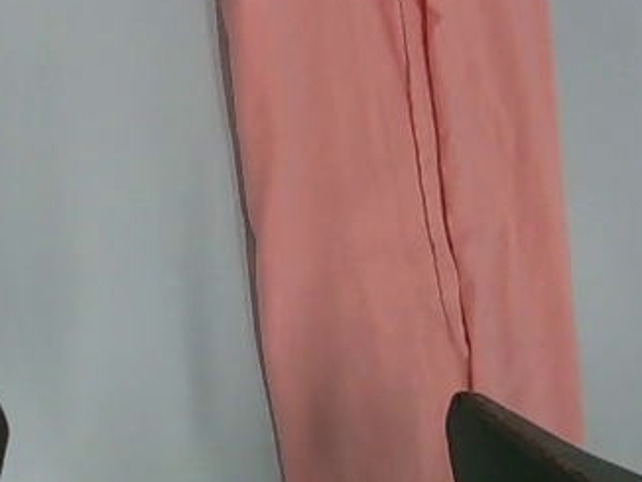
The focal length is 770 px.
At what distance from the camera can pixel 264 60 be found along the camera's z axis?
37.1 cm

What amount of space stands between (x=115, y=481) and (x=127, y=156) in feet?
0.475

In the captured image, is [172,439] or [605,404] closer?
[172,439]

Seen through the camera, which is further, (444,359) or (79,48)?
(444,359)

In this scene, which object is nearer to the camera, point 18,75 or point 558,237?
point 18,75

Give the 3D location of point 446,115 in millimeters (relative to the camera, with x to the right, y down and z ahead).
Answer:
(66, -67, 437)

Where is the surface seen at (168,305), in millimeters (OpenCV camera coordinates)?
(-70, 30, 346)

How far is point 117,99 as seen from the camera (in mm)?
339

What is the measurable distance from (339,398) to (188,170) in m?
0.139

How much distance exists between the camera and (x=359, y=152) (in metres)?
0.403

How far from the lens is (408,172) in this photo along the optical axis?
42.2 cm

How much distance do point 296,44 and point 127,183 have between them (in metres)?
0.110

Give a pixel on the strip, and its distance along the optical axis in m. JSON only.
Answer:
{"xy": [402, 239], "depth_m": 0.417}

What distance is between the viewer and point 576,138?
1.663 feet

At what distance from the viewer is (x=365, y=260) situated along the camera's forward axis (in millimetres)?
402

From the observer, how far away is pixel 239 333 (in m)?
0.366

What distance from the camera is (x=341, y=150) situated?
396mm

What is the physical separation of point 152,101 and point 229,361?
12.5 centimetres
